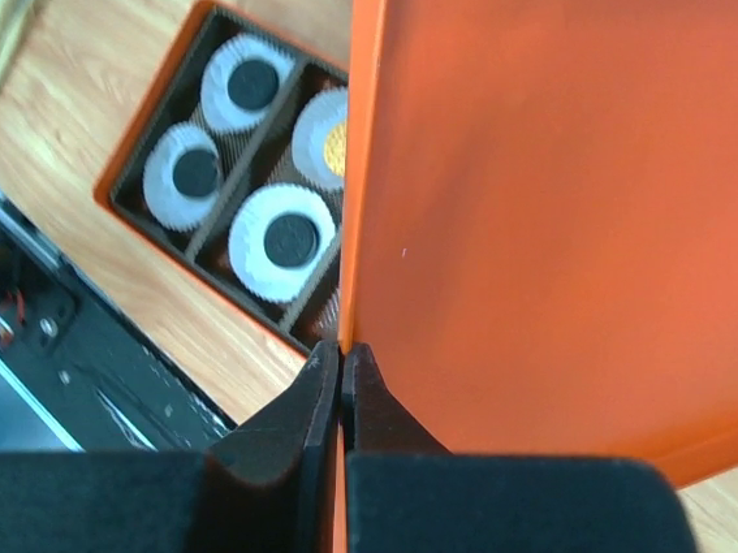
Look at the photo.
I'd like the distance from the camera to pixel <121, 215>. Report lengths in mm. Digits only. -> 479
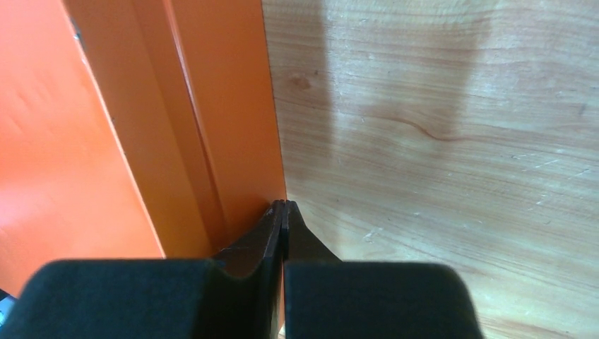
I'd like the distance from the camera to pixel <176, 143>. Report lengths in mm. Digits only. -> 91
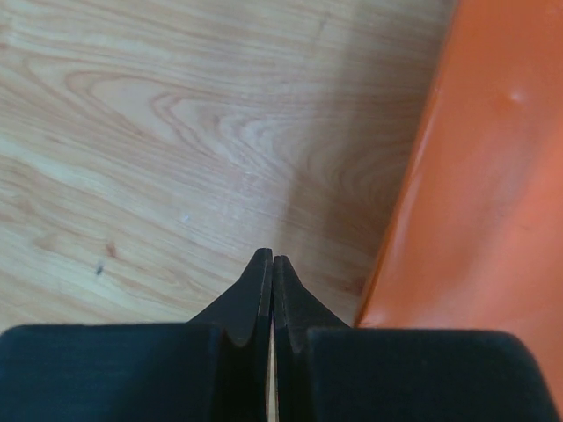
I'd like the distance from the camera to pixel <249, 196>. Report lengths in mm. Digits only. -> 180
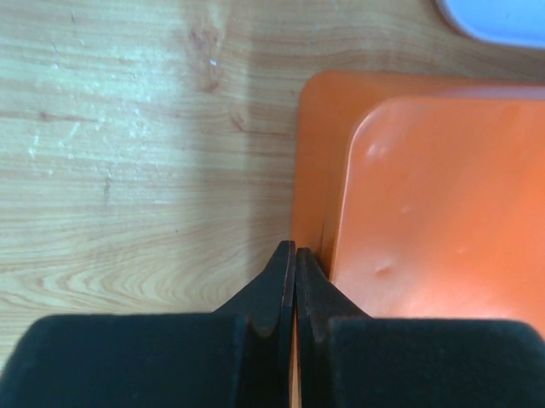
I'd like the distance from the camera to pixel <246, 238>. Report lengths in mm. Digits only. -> 188
